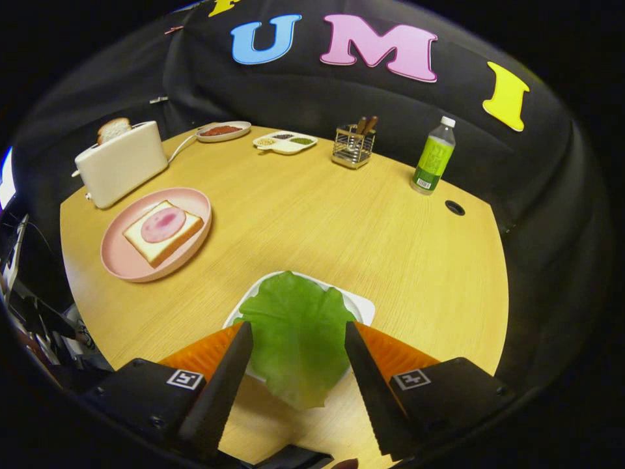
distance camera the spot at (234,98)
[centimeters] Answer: 67.2 centimeters.
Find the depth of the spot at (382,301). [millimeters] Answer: 242 millimeters.
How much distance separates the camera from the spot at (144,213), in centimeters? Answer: 29.3 centimeters.
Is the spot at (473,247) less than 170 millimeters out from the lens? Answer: No.
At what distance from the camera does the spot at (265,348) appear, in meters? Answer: 0.154 meters.
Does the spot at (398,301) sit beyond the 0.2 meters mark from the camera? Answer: Yes.
